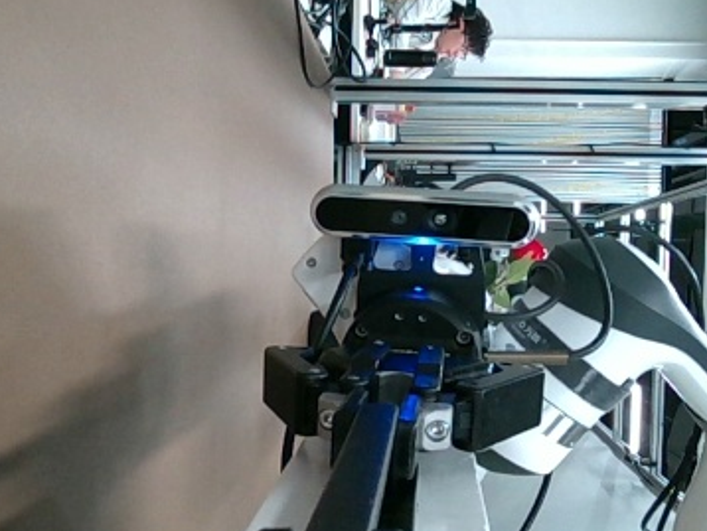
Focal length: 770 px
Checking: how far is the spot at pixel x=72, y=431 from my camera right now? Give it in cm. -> Close to 40.2 centimeters.
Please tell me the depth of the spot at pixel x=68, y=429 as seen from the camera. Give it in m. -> 0.397 meters from the camera.
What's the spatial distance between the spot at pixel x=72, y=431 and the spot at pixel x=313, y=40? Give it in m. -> Close to 0.888 meters.
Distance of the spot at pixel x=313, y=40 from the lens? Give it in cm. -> Estimated at 117.4 centimeters.
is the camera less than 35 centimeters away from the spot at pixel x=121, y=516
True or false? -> false
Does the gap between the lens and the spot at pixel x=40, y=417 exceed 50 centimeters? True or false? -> false
